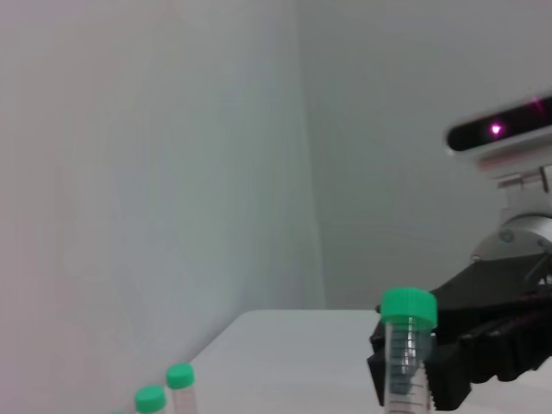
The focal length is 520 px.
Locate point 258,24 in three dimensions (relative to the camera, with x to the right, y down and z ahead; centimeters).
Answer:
(-2.0, -30.7, 87.8)

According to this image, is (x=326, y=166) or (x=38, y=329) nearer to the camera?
(x=38, y=329)

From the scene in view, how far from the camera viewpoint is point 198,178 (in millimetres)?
703

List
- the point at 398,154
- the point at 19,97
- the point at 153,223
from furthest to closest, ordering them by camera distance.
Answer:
1. the point at 398,154
2. the point at 153,223
3. the point at 19,97

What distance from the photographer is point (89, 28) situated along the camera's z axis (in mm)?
527

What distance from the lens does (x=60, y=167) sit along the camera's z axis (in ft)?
1.60

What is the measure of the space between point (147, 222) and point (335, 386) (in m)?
0.28

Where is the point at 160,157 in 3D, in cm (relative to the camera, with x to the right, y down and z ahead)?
(-13.1, -6.2, 63.1)

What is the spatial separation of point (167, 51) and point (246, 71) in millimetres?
204

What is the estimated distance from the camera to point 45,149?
0.47m

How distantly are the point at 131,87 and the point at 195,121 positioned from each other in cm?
12.6

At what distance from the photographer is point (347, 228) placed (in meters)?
1.05

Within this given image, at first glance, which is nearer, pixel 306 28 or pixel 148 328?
pixel 148 328

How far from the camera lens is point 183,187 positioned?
0.67 meters

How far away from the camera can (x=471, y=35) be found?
2.941ft

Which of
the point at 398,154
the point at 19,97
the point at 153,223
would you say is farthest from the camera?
the point at 398,154

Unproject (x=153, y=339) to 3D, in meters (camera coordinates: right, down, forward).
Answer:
(-0.135, 0.150, 0.607)

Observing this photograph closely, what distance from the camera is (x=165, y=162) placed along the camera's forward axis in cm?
63.8

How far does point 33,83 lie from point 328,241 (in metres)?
0.71

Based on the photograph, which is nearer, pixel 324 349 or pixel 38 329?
pixel 38 329

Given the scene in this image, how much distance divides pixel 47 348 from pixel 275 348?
281mm

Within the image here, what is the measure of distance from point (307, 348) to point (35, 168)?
37.5cm

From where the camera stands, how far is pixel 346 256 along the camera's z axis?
41.71 inches
